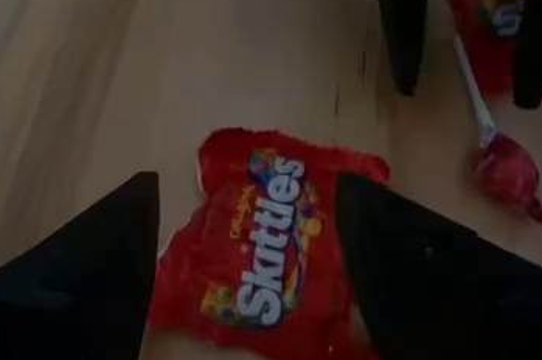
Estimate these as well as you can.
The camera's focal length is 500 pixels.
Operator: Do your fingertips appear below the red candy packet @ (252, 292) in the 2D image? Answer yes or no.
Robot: No.
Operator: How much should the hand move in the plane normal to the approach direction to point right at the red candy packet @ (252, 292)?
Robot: You'd move 4 mm to the right and 53 mm down.
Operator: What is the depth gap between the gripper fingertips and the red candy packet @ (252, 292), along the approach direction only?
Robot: Close to 34 mm.
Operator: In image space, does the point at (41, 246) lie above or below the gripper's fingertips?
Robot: The point at (41, 246) appears below the gripper's fingertips in the frame.
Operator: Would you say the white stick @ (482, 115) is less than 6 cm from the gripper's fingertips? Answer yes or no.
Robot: No.
